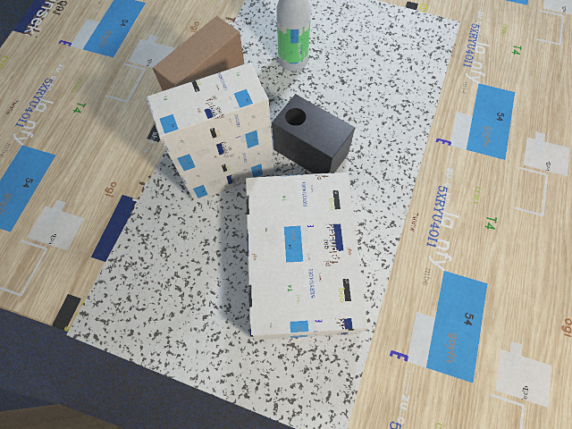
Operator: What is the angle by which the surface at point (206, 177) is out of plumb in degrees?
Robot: 0
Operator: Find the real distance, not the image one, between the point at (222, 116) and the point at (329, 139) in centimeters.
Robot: 14
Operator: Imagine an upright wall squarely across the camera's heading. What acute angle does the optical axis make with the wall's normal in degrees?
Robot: 69
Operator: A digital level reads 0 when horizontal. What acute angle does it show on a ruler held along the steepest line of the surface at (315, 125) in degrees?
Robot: 0
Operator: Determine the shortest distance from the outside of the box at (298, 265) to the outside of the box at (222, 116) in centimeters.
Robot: 2
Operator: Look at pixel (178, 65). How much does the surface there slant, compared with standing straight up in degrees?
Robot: 90
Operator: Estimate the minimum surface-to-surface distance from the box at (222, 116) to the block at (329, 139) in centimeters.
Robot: 1
